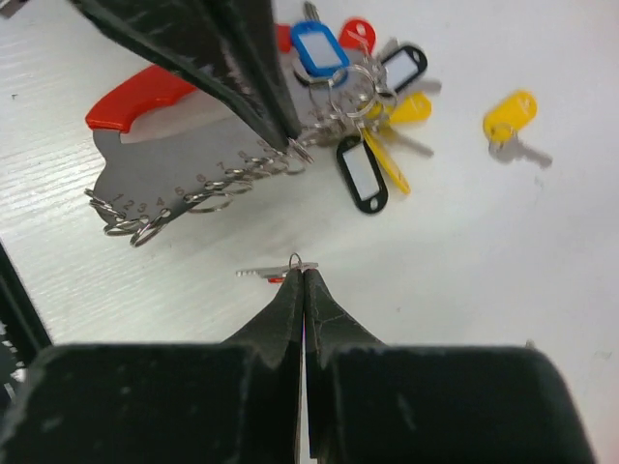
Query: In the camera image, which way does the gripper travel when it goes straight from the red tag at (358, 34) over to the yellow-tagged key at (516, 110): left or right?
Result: right
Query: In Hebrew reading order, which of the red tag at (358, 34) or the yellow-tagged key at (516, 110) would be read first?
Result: the yellow-tagged key
